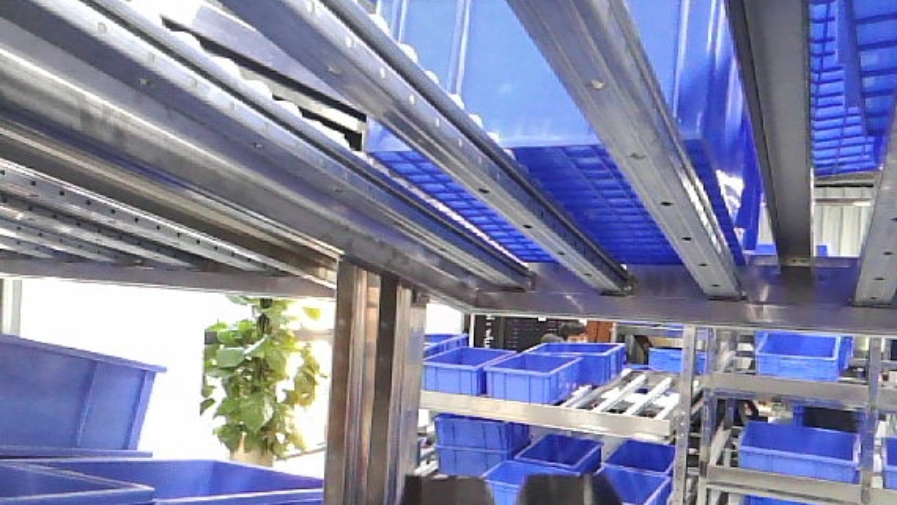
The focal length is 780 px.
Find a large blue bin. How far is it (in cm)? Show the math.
Position in the image: (68, 400)
Edges: (81, 351), (81, 447)
Apparent span = 447 - 351 = 96 px
Actual span: about 16.2 cm
Depth = focal length * actual span / apparent span = 780 * 16.2 / 96 = 131.6 cm
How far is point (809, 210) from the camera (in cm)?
73.0
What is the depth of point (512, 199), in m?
0.671
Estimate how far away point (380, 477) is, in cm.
102.9
